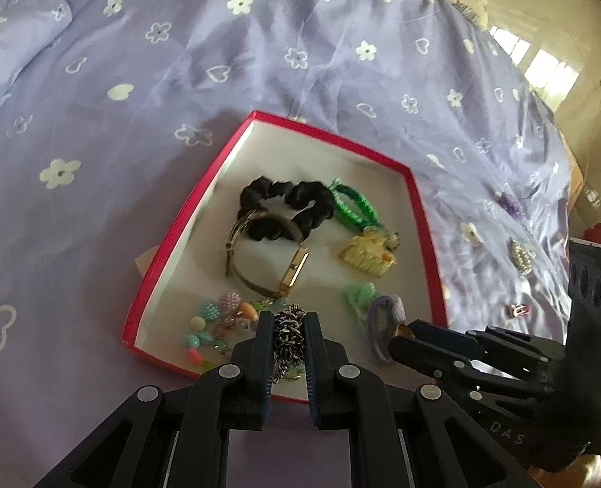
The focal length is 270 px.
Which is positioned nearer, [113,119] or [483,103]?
[113,119]

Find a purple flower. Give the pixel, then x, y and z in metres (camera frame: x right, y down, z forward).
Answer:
[510, 204], at (0.454, -0.090, 0.441)

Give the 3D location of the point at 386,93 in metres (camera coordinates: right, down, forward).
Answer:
(0.168, -0.289, 0.440)

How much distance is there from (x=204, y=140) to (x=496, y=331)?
316 millimetres

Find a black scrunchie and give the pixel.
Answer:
[291,200]

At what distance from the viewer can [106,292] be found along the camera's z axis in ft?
0.447

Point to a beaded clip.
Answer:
(521, 256)

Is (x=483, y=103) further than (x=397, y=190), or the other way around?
(x=483, y=103)

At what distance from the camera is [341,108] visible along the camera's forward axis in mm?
380

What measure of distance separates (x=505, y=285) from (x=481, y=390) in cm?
27.9

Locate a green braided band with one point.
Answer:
(354, 206)

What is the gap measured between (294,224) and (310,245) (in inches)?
1.17

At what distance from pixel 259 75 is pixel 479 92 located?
50.6 cm

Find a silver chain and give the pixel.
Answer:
[289, 340]

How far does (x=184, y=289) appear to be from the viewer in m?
0.163

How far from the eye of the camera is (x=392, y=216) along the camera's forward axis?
11.22 inches

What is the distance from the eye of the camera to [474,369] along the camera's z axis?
10.9cm

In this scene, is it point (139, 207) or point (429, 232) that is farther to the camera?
point (429, 232)

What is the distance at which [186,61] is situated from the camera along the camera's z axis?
1.007 feet

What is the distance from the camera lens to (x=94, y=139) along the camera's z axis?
19.8 cm

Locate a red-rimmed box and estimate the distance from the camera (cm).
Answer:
(424, 227), 25.6 cm

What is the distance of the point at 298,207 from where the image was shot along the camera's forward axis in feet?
0.758

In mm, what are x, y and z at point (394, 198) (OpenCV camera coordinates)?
(114, -55, 308)
